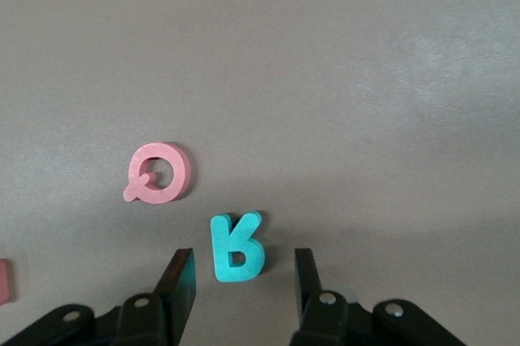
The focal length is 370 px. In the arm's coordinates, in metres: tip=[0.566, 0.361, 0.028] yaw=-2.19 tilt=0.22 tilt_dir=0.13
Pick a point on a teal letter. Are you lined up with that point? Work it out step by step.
Teal letter: pixel (229, 241)
Spot straight below the gripper: (253, 251)
Offset right in the image ~ -0.013 m
Offset up in the image ~ 0.004 m
Image right, in the arm's axes = (cos(yaw), sin(yaw)) = (cos(-2.19), sin(-2.19)) = (-0.580, -0.814)
Image up, in the arm's axes = (-sin(yaw), cos(yaw)) = (0.814, -0.580)
Move = offset right * image right + offset up * image up = -0.013 * (-0.580, -0.814) + 0.004 * (0.814, -0.580) = (0.011, 0.008) m
Goal = tip + move = (0.566, 0.361) + (0.011, 0.008) = (0.577, 0.369) m
Length of the move = sqrt(0.011**2 + 0.008**2) = 0.014 m
Lined up (within 0.02 m)? 0.014 < 0.02, so yes
